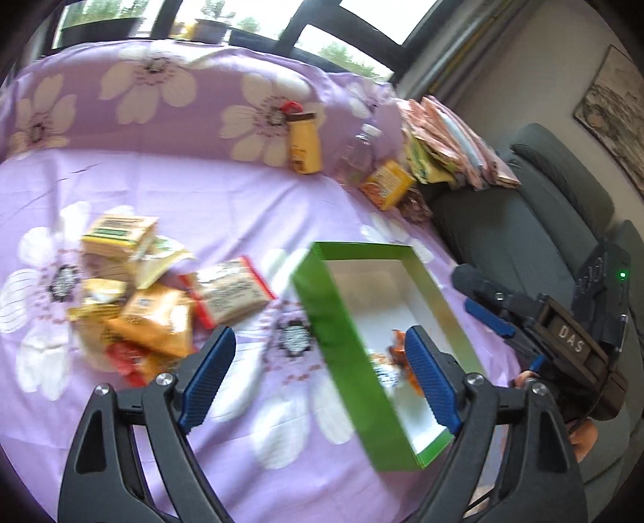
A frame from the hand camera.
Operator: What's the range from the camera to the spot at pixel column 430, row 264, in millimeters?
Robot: around 558 mm
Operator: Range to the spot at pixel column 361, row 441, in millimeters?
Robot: around 215 mm
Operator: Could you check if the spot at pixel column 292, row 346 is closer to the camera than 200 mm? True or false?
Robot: false
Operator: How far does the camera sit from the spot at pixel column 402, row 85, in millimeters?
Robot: around 1080 mm
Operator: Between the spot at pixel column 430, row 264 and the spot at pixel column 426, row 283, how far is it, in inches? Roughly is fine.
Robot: around 8 in
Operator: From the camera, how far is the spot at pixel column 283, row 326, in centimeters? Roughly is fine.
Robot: around 28 cm
